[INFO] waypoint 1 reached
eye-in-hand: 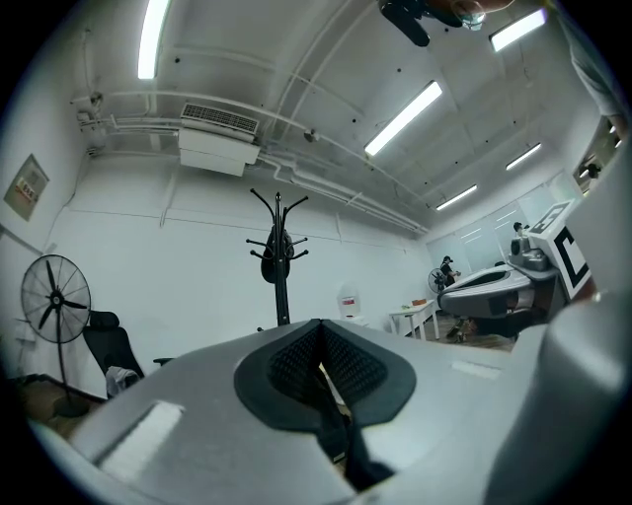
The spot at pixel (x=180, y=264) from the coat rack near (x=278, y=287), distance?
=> 1.36 meters
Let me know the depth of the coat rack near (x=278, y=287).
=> 0.59 meters
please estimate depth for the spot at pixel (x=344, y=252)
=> 2.45 meters
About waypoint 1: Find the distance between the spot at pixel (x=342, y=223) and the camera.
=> 2.71 meters
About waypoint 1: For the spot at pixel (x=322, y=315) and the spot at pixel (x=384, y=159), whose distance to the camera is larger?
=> the spot at pixel (x=384, y=159)
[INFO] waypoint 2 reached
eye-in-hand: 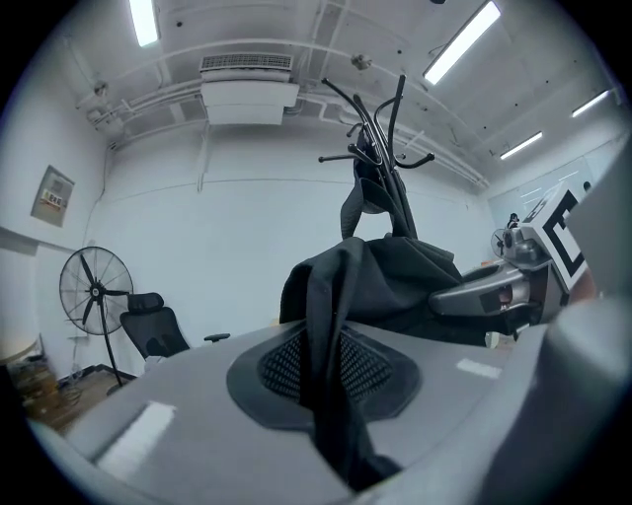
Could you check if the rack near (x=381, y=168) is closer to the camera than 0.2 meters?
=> no
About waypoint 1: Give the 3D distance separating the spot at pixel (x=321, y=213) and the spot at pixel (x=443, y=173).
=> 3.59 meters
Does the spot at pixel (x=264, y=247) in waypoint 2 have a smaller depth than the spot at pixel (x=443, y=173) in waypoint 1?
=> yes
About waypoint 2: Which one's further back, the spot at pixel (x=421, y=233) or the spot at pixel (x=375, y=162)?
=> the spot at pixel (x=421, y=233)
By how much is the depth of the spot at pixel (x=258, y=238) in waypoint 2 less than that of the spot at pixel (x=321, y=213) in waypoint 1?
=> 1.23 meters
